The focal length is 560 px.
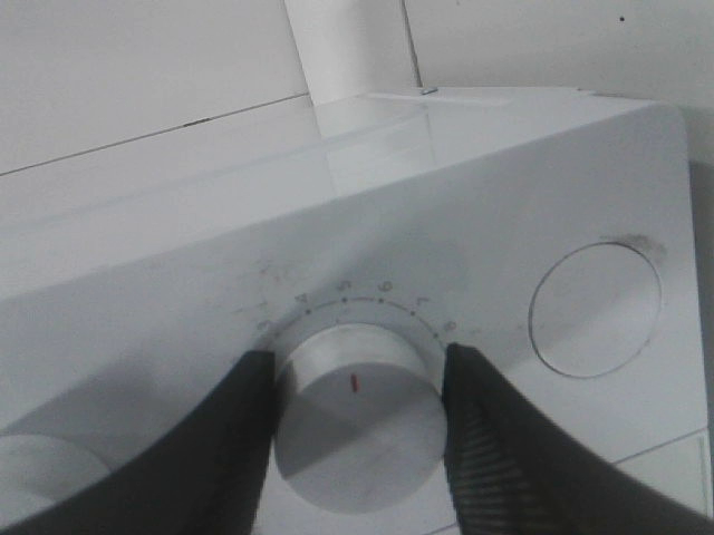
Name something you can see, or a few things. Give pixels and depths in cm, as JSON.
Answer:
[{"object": "round button", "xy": [594, 311], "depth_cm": 13.7}]

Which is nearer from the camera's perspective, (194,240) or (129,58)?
(194,240)

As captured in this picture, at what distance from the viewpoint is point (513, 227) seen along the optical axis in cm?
12.7

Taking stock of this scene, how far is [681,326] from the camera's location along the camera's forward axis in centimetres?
14.3

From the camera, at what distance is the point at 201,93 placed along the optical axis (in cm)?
86.4

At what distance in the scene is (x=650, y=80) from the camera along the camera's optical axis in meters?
0.162

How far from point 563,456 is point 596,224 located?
7.0 cm

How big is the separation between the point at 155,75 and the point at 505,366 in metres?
0.835

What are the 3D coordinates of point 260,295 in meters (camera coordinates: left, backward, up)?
(0.021, -0.120, -0.011)

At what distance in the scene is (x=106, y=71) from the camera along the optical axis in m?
0.828

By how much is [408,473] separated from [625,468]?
2.90 inches

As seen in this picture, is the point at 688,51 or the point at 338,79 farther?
the point at 338,79

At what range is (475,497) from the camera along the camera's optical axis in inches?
3.82

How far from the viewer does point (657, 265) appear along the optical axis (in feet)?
0.450

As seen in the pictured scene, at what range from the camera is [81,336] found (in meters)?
0.115

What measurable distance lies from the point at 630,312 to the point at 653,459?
4.7cm

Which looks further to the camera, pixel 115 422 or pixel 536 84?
pixel 536 84

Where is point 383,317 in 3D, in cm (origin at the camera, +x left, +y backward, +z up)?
(-0.6, -12.6, -1.6)
